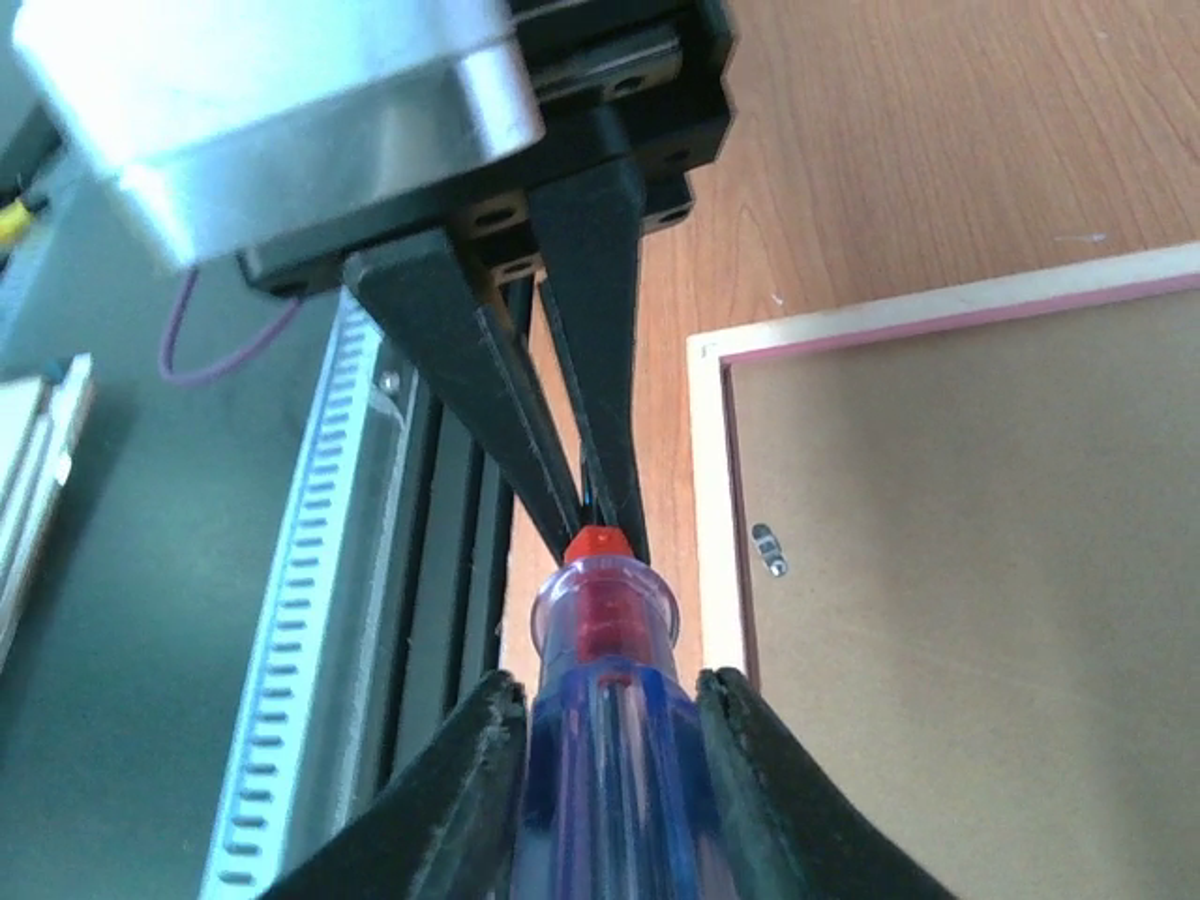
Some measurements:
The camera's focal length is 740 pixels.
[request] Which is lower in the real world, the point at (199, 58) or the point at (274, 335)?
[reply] The point at (274, 335).
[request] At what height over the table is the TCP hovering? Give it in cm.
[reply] 20.7 cm.
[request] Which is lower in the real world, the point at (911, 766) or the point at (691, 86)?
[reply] The point at (911, 766).
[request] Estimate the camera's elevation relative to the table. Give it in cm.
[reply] 30.2 cm.
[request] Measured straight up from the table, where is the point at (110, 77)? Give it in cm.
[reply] 27.6 cm.
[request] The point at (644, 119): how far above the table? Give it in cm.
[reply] 20.6 cm.
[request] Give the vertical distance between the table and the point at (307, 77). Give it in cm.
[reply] 27.0 cm.
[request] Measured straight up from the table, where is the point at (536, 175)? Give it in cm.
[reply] 22.1 cm.
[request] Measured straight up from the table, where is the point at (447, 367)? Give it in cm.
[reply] 20.5 cm.
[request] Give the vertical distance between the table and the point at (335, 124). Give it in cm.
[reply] 26.6 cm.
